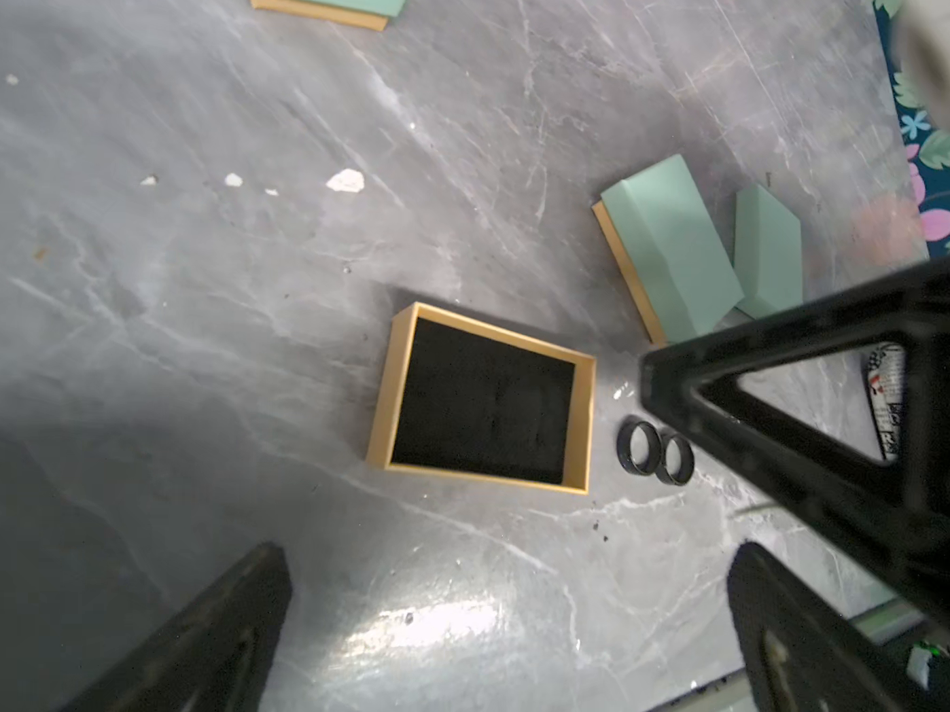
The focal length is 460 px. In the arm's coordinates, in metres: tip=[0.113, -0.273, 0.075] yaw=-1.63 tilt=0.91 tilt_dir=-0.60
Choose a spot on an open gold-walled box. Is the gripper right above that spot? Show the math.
Open gold-walled box: at (483, 401)
Spot straight below the gripper: (399, 521)
Gap right in the picture ≈ 0.023 m
Gap up in the picture ≈ 0.037 m
Picture right, in the arm's axes = (cos(yaw), sin(yaw)) = (cos(-1.63), sin(-1.63)) = (-0.059, -0.998)
Picture up, in the arm's axes = (-sin(yaw), cos(yaw)) = (0.998, -0.059)
Move = gap right × picture right + gap up × picture up = 0.023 × (-0.059, -0.998) + 0.037 × (0.998, -0.059) = (0.036, -0.025) m
Goal = tip + move = (0.113, -0.273) + (0.036, -0.025) = (0.149, -0.298) m
Length of the move = √(0.036² + (-0.025)²) = 0.044 m
Lined up (within 0.02 m)? 0.044 ≥ 0.02, so no
